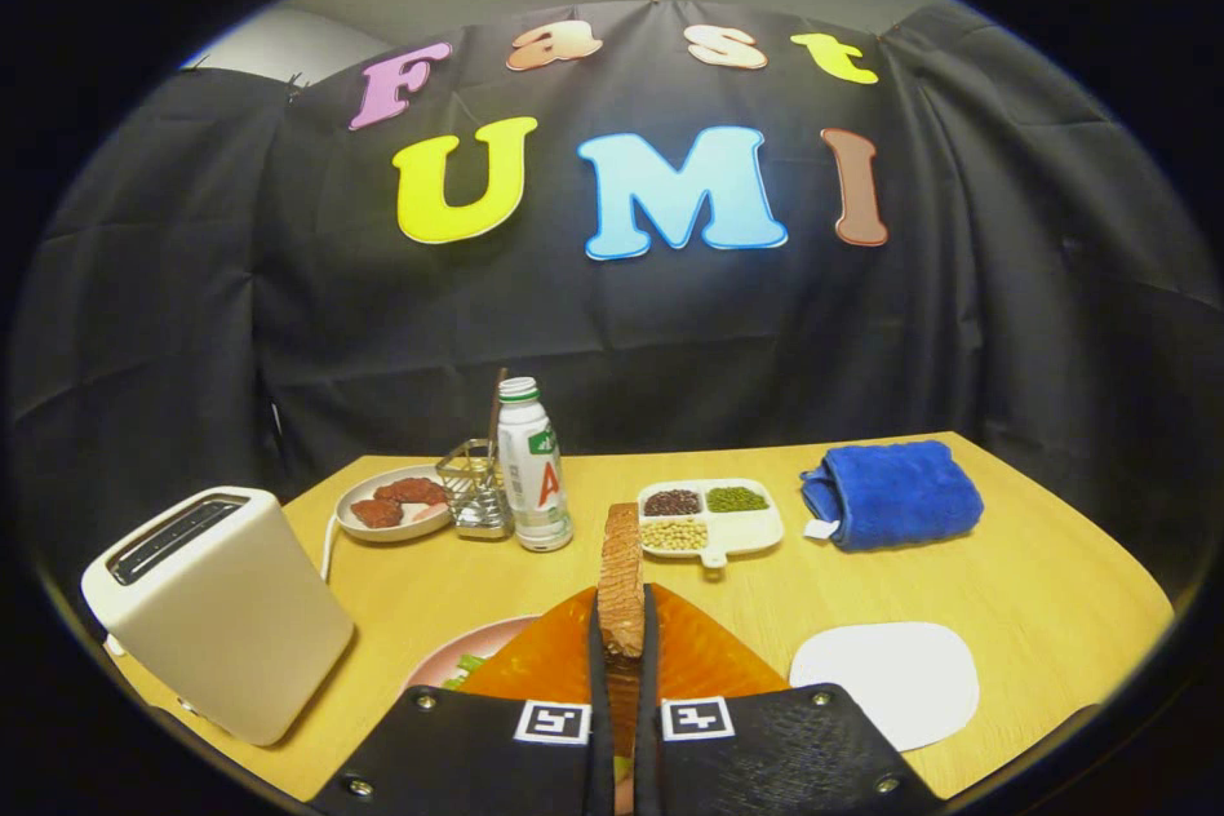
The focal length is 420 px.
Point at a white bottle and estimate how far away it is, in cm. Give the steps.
Position in the image: (533, 465)
Opposite edges: (498, 469), (559, 459)
Size in the image = sqrt((559 - 498)**2 + (469 - 459)**2) = 62 px
True size ~ 6.2 cm
Depth = focal length * true size / size in the image = 420 * 6.2 / 62 = 42.0 cm
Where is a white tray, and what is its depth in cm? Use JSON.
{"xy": [886, 681], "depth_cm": 19.9}
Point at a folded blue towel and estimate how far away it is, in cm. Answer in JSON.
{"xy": [892, 493], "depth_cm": 36.0}
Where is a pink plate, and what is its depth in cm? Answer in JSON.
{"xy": [469, 643], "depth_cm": 25.5}
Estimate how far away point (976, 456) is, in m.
0.54
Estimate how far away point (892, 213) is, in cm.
61.7
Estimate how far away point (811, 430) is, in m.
0.75
